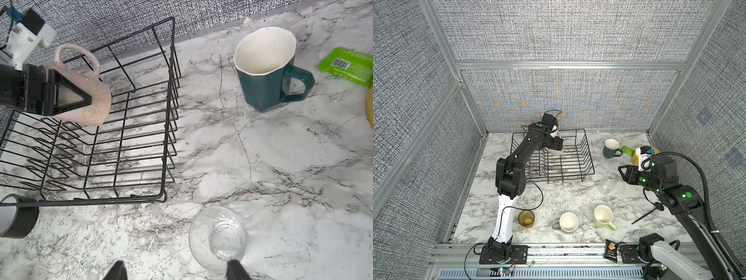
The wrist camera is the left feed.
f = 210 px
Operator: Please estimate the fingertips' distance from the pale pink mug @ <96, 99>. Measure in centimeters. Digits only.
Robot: 34.7
